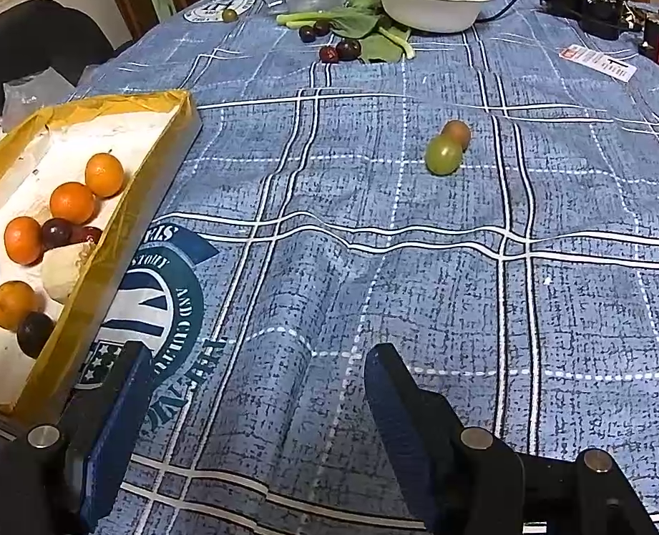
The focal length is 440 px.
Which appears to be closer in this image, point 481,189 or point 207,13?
point 481,189

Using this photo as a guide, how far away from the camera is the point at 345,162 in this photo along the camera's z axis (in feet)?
0.980

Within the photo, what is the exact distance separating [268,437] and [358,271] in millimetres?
102

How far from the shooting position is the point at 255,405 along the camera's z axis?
17.8 centimetres

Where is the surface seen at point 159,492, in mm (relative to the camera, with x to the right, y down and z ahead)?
(-69, 99, 162)

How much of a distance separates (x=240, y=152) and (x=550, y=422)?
278 mm

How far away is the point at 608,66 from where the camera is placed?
36.3 cm

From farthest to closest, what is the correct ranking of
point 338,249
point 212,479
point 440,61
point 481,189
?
point 440,61, point 481,189, point 338,249, point 212,479

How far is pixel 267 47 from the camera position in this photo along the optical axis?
1.553 ft

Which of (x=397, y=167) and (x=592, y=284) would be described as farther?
(x=397, y=167)

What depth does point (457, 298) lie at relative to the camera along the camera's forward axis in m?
0.215

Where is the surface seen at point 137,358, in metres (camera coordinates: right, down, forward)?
(-0.046, 0.023, 0.099)

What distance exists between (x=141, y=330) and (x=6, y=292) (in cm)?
9.4

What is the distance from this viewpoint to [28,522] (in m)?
0.047

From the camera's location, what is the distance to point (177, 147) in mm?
314

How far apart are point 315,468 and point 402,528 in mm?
45

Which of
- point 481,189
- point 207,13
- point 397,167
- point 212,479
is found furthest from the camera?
point 207,13

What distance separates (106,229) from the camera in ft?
0.752

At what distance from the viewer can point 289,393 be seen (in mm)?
184

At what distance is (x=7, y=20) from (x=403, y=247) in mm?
1387

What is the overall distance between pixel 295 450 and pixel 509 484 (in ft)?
0.398

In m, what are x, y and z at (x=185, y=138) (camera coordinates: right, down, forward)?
(-0.114, -0.104, 0.329)

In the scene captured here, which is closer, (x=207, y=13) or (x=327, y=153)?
(x=327, y=153)
